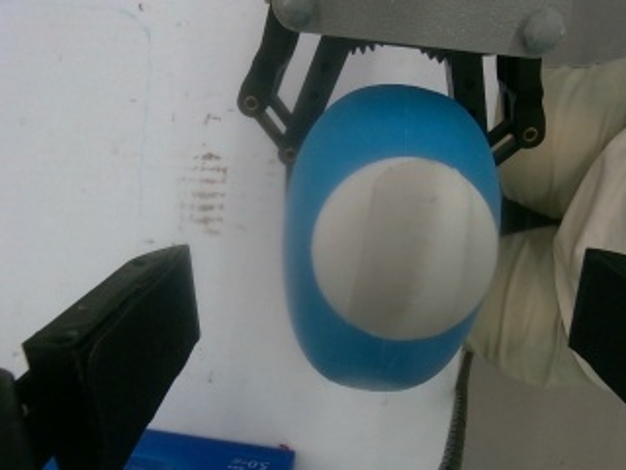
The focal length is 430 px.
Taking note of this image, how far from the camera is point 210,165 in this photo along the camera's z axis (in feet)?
1.262

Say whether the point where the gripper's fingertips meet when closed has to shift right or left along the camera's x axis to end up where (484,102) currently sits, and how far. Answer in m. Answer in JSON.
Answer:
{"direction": "right", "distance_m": 0.041}

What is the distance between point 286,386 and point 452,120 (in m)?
0.343

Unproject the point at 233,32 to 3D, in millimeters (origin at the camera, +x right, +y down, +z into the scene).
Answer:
(-68, -175, 371)

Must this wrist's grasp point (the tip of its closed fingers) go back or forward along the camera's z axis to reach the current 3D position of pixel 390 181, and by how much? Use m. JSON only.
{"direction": "back", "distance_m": 0.031}

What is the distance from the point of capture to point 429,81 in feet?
1.166

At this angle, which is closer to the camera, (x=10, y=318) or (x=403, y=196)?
(x=403, y=196)

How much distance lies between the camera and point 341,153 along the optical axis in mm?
95

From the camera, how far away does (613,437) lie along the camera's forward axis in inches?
39.45

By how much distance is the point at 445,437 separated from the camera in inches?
15.01

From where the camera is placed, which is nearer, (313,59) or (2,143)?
(313,59)

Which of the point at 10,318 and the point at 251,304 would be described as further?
the point at 10,318

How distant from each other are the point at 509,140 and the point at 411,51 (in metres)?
0.238

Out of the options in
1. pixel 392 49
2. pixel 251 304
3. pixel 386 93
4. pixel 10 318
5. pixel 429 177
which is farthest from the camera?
pixel 10 318

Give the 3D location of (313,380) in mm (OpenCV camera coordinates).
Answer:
(2, 134, 392)

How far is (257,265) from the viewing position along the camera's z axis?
387 millimetres

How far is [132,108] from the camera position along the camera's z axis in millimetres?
389

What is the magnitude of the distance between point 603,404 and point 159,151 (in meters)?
1.164

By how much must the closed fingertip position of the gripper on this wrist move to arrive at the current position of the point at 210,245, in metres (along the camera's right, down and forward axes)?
(-0.109, 0.002, 0.278)

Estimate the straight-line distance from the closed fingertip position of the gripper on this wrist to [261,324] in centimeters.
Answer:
29.6

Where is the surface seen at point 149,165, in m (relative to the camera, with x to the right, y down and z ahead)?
(-0.146, -0.063, 0.392)

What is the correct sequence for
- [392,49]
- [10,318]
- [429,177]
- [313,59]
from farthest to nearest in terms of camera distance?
1. [10,318]
2. [392,49]
3. [313,59]
4. [429,177]

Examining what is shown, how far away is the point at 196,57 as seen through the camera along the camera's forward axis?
37.7 centimetres

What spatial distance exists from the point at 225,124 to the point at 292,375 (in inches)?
9.21

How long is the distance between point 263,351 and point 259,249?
0.094 metres

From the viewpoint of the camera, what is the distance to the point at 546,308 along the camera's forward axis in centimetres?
45.7

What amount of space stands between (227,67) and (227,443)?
342 mm
